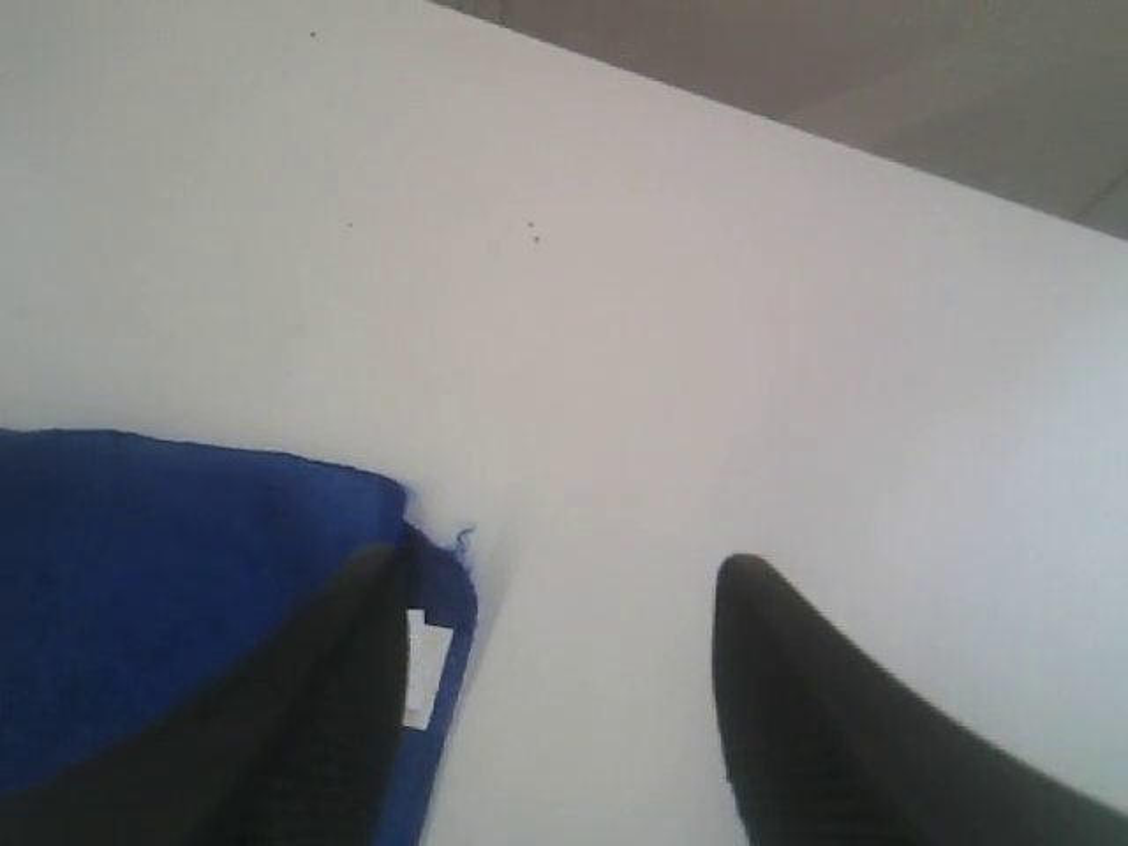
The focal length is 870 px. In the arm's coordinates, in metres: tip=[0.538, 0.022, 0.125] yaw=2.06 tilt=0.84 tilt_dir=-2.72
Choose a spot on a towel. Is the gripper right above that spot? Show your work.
Towel: pixel (161, 564)
Where the gripper would land: (514, 721)
Offset right in the picture ≈ -0.095 m
Offset up in the picture ≈ 0.037 m
Picture right, in the arm's axes = (cos(yaw), sin(yaw)) = (cos(2.06), sin(2.06)) = (-0.470, 0.883)
Picture up, in the arm's axes = (-sin(yaw), cos(yaw)) = (-0.883, -0.470)
Move = offset right · picture right + offset up · picture up = -0.095 · (-0.470, 0.883) + 0.037 · (-0.883, -0.470) = (0.012, -0.101) m
New position = tip + move = (0.538, 0.022) + (0.012, -0.101) = (0.550, -0.079) m
Distance to move = √(0.012² + (-0.101)²) = 0.102 m
Lined up (within 0.02 m)? 0.102 ≥ 0.02, so no
